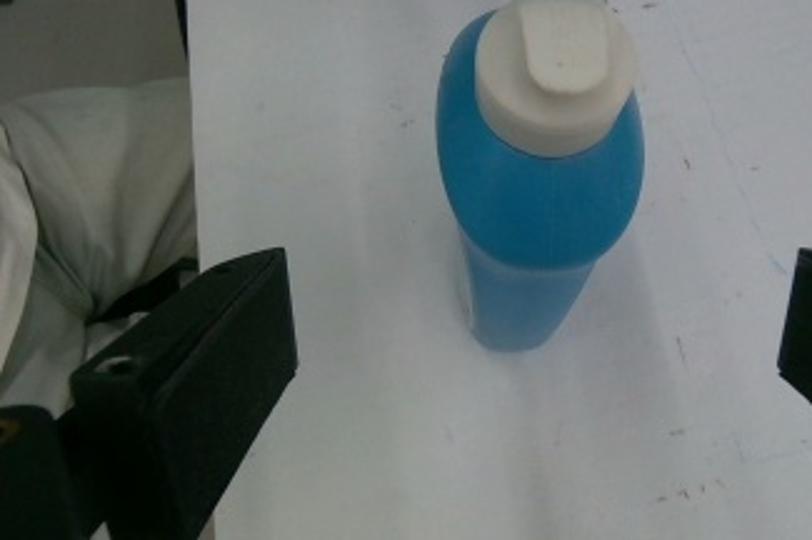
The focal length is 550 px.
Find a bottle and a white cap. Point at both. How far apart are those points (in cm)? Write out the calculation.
Bottle: pixel (535, 103), depth ≈ 10.1 cm
White cap: pixel (555, 51), depth ≈ 9.8 cm
Offset across the image ≈ 0.9 cm
Depth offset = 10.1 − 9.8 = 0.3 cm
Distance = √(offset across the image² + depth offset²) = √(0.9² + 0.3²) = 0.9 cm
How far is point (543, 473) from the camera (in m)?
0.258
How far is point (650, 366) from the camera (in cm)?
27.5
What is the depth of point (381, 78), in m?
0.324
